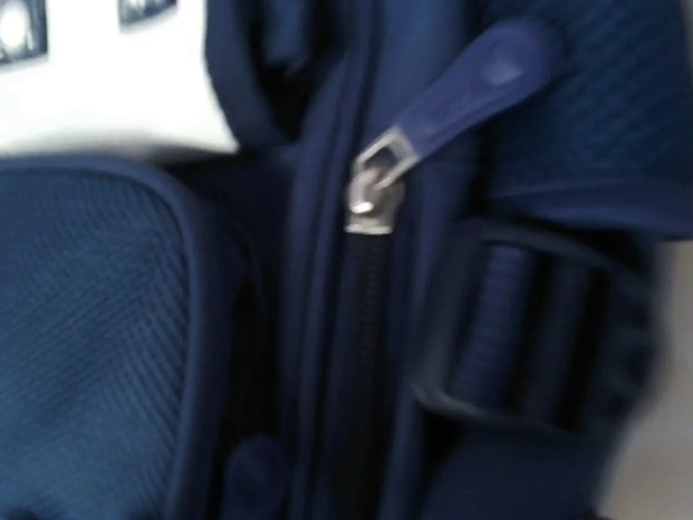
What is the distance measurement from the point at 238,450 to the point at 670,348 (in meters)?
0.097

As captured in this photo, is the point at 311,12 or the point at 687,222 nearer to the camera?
the point at 687,222

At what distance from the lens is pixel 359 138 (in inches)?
4.80

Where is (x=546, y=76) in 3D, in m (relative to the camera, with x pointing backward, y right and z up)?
(-0.090, 0.034, 0.031)

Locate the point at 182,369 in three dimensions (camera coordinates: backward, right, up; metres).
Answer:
(-0.116, -0.034, -0.023)

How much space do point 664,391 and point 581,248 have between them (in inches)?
2.10

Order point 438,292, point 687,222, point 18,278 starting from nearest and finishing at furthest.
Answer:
point 687,222
point 438,292
point 18,278

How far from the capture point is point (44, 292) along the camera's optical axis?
0.137 meters

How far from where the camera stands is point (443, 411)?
99 mm

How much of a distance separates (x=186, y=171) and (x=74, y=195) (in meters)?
0.031

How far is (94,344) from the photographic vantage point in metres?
0.126

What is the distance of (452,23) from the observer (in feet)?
0.327

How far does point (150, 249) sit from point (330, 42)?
0.201ft

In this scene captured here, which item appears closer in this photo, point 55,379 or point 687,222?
point 687,222

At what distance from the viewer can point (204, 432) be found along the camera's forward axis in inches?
4.44

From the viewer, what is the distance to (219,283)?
0.124 metres

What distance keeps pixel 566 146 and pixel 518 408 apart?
4.4cm

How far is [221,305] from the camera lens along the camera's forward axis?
12.4cm

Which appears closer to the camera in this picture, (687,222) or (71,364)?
(687,222)

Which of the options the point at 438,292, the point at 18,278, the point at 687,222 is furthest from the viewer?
the point at 18,278

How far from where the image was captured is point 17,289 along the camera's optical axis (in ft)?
0.463

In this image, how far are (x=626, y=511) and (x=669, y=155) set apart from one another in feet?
0.262

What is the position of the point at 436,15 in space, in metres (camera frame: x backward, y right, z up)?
(-0.101, 0.017, 0.046)
